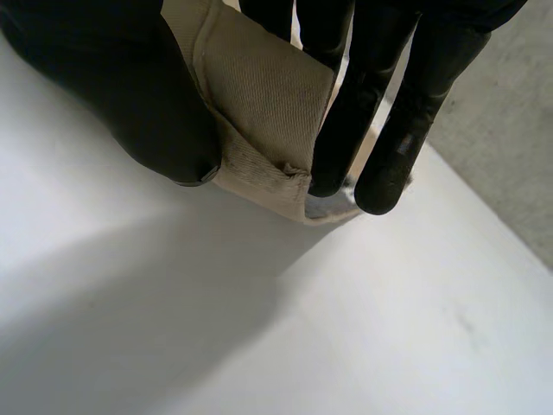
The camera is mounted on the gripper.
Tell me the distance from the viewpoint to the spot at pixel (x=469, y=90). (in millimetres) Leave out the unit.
590
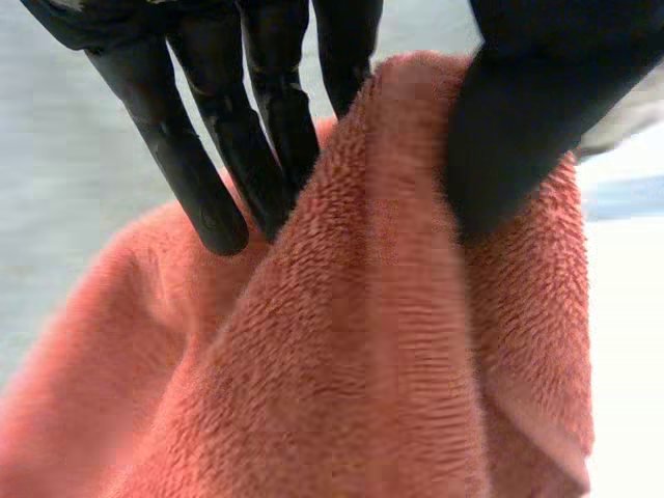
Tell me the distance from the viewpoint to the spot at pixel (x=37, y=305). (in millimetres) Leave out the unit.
544
